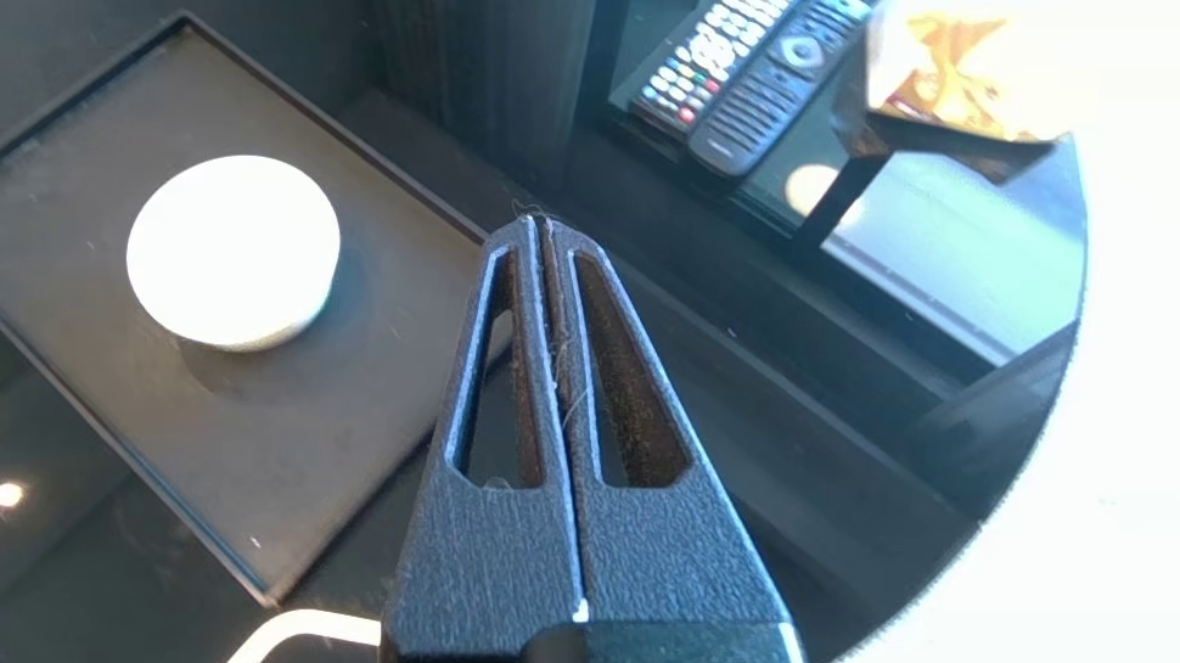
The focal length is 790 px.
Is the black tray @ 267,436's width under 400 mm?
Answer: Yes
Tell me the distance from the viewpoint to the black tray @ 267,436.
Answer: It's roughly 17.9 in from the lens.
